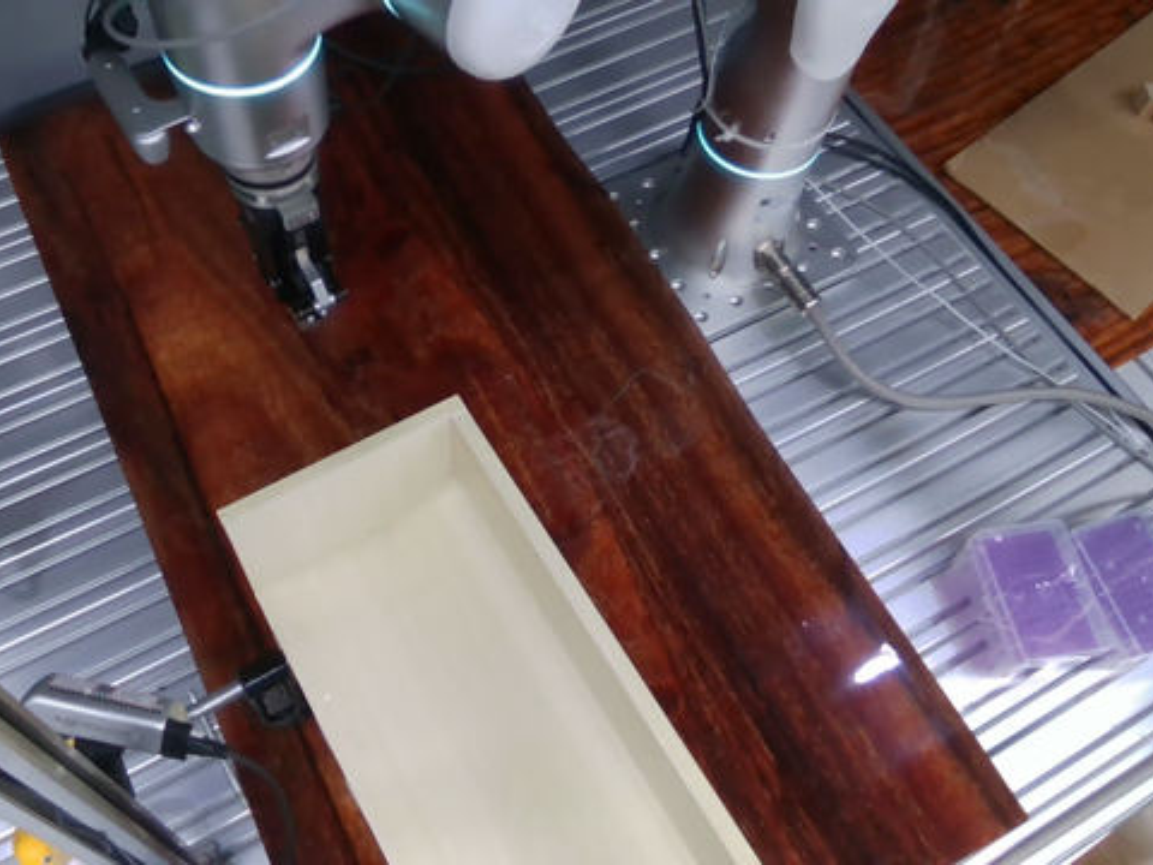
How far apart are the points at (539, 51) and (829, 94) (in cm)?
44.4
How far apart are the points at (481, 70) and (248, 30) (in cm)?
13.7
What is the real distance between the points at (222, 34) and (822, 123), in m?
0.616
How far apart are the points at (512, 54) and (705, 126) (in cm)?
49.2
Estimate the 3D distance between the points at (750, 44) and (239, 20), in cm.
51.9
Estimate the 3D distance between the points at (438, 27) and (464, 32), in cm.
2.1
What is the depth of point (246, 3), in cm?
62.8
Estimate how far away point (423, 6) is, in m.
0.635
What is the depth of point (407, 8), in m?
0.649
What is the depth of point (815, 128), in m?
1.033
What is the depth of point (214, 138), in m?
0.727
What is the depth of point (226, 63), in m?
0.663
